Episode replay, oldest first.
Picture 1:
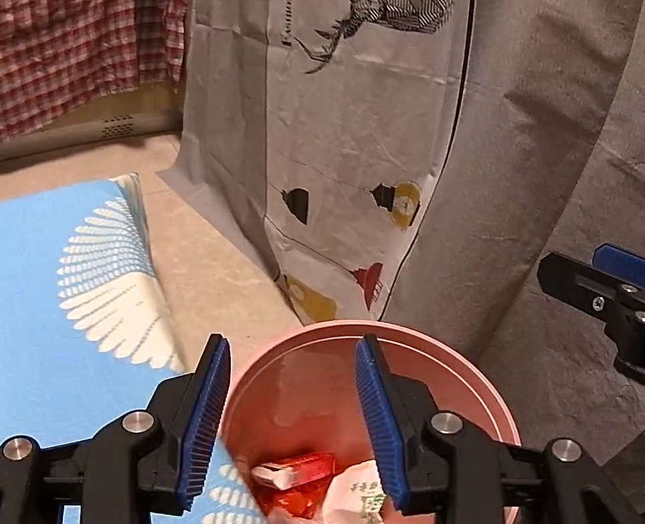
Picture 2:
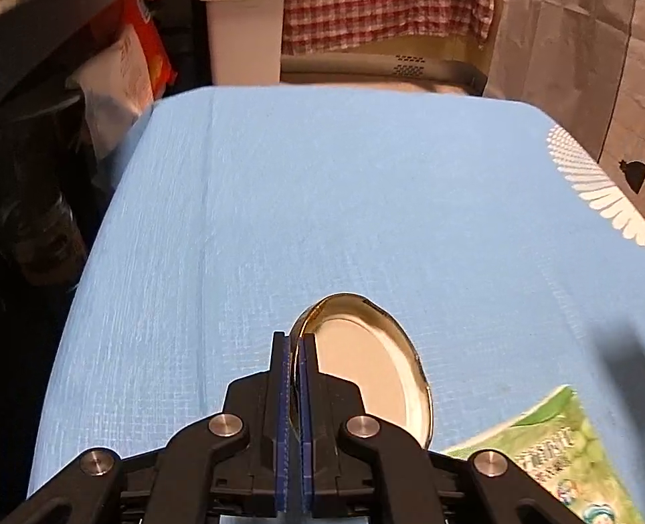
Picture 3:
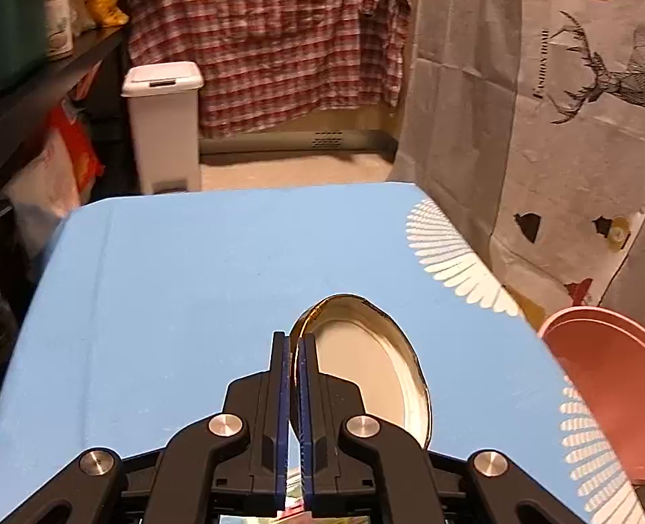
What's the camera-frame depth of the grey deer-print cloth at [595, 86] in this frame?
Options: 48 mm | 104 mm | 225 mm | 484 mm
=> 484 mm
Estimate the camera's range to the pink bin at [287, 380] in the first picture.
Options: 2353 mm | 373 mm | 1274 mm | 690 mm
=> 373 mm
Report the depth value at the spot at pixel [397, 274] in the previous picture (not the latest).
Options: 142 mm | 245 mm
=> 245 mm
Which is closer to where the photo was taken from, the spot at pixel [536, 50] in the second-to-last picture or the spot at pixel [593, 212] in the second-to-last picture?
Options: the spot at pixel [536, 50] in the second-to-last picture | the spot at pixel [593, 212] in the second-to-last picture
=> the spot at pixel [593, 212] in the second-to-last picture
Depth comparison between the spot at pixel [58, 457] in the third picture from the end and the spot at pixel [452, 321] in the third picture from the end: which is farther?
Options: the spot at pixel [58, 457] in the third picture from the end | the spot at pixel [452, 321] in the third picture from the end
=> the spot at pixel [452, 321] in the third picture from the end
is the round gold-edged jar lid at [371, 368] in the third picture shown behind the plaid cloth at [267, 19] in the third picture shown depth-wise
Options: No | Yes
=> No
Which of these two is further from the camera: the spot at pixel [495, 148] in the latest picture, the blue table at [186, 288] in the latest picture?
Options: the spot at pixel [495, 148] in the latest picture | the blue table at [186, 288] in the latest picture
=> the spot at pixel [495, 148] in the latest picture
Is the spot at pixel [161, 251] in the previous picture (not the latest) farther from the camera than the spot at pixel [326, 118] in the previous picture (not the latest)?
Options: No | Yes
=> No
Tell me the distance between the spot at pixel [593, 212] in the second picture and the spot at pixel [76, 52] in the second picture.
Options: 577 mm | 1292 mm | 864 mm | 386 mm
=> 577 mm
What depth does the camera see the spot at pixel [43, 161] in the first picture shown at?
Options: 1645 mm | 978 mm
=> 978 mm
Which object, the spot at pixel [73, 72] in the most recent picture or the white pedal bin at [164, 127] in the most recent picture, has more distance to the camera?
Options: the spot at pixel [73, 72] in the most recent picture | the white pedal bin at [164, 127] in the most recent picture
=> the white pedal bin at [164, 127] in the most recent picture
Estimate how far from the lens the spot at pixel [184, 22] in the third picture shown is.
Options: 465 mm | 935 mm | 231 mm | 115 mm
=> 935 mm
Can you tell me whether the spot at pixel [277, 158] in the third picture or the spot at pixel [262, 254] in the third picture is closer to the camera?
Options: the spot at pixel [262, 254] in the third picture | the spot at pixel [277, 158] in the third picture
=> the spot at pixel [262, 254] in the third picture
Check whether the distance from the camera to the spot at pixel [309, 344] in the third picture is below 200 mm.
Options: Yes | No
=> Yes
